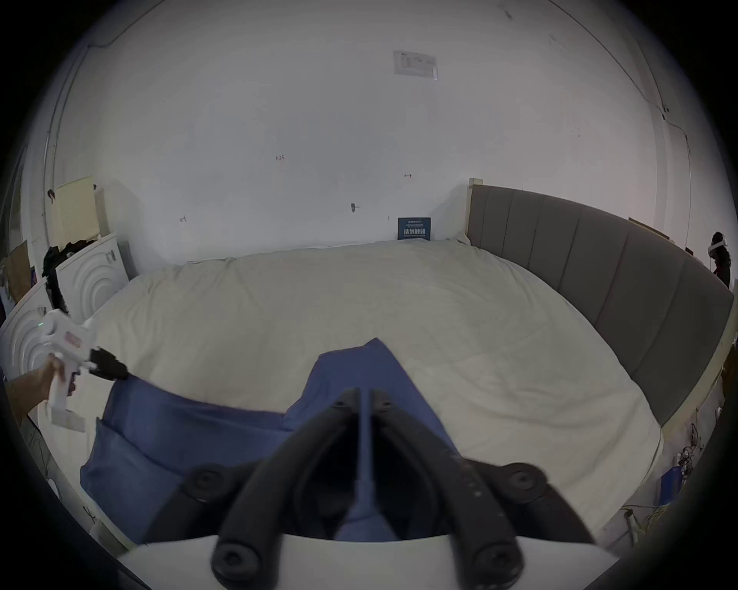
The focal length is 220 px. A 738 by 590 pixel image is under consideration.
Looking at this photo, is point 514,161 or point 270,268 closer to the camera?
point 270,268

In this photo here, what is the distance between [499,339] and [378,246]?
692mm

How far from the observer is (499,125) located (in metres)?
0.815

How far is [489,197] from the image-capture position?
77.2 centimetres

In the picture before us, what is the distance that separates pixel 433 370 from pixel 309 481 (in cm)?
33.5

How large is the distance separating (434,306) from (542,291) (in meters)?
0.330

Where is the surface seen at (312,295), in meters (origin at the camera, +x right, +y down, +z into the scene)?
(-0.156, -0.002, 0.588)

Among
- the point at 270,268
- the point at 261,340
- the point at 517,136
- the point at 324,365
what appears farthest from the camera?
the point at 517,136

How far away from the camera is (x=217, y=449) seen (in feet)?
0.693

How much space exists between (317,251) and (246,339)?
0.595m

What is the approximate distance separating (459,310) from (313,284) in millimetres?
422

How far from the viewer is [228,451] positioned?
0.213 metres

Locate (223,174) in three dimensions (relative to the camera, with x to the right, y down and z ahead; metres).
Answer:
(-0.740, -0.615, 0.827)

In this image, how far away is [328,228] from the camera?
1.041 meters

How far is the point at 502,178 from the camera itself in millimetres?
970

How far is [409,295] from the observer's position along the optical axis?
0.566 metres

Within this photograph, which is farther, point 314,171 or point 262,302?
point 314,171

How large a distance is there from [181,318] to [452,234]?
1260mm

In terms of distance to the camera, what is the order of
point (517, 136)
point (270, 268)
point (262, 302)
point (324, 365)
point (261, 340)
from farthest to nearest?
point (517, 136) > point (270, 268) > point (262, 302) > point (261, 340) > point (324, 365)

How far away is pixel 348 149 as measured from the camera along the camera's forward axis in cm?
86.8

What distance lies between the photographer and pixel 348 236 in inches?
42.10

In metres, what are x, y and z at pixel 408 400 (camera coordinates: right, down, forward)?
(0.058, 0.153, 0.292)

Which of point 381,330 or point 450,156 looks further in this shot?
point 450,156
